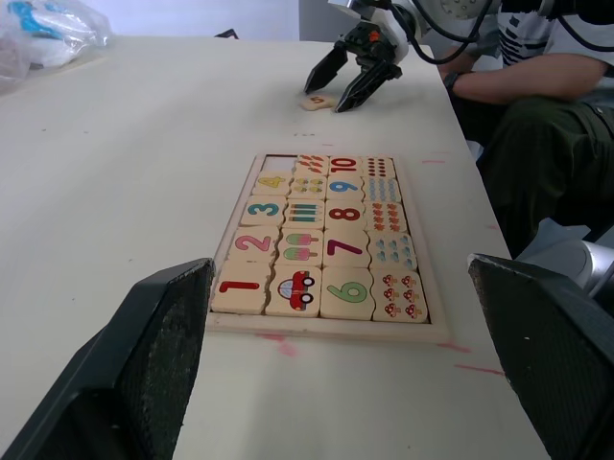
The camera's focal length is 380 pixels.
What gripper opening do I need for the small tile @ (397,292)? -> Probably around 2.8 cm.
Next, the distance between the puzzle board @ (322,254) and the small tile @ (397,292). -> Approximately 5.2 cm.
